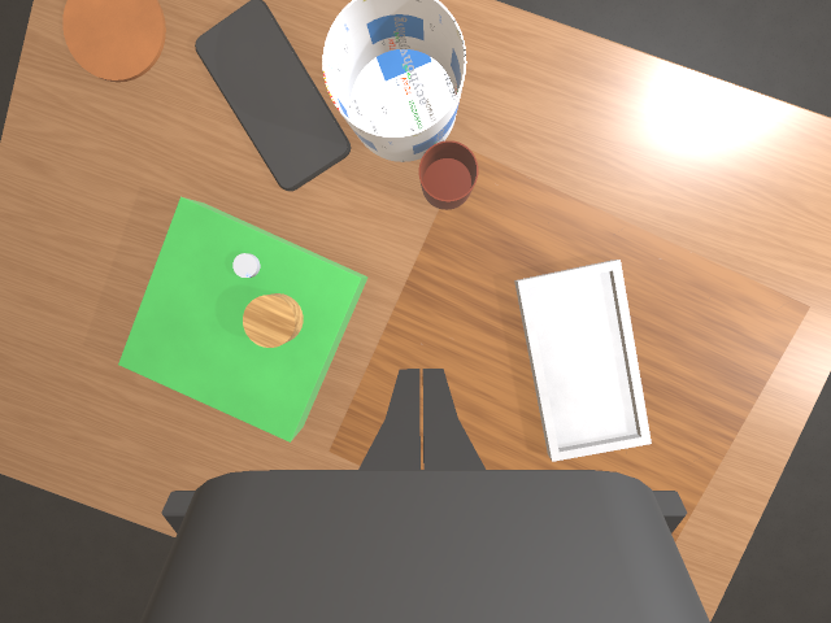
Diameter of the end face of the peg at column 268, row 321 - 4.3 centimeters
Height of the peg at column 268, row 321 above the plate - 2.2 centimeters
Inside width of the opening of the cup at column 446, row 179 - 4.3 centimeters
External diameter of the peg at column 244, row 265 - 2.0 centimeters
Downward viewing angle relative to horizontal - 84 deg
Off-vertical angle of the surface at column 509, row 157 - 90 deg
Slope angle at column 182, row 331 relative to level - 0 deg
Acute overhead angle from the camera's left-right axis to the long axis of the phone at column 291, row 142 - 59 deg
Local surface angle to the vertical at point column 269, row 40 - 90 deg
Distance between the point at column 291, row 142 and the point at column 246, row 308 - 15.3 centimeters
